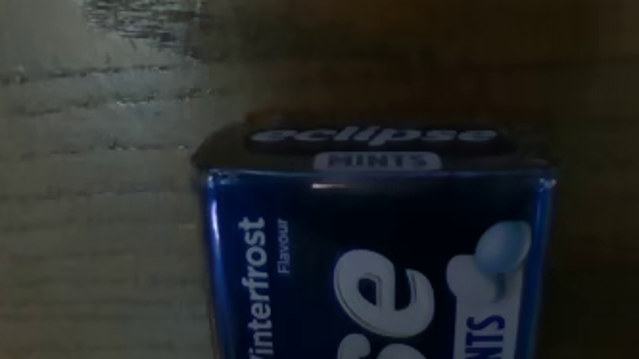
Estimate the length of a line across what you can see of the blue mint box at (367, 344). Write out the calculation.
Actual span ≈ 3.5 cm
Endpoints: (215, 344), (534, 344)
Span in pixels = 534 - 215 = 319 px
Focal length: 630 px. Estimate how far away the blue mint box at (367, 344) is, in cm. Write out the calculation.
Distance = focal length · actual span / span in pixels = 630 · 3.5 / 319 = 6.9 cm
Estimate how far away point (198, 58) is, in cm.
8.4
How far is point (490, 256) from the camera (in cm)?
6.5
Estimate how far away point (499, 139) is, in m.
0.08
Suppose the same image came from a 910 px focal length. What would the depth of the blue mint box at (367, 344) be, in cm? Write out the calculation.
Distance = focal length · actual span / span in pixels = 910 · 3.5 / 319 = 10.0 cm
